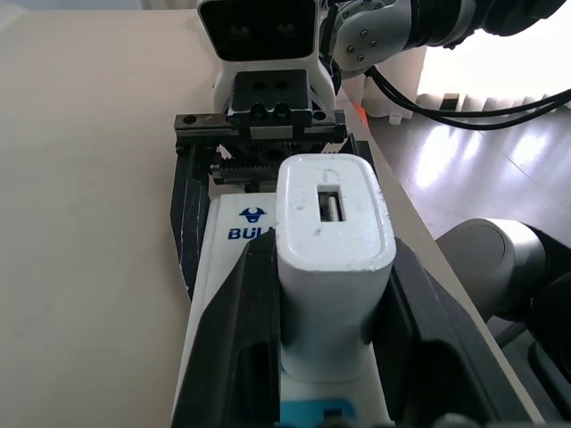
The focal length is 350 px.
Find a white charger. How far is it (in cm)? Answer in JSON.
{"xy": [334, 231], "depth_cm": 7.1}
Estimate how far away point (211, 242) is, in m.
0.119
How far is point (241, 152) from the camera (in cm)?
16.0
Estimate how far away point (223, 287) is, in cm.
7.1
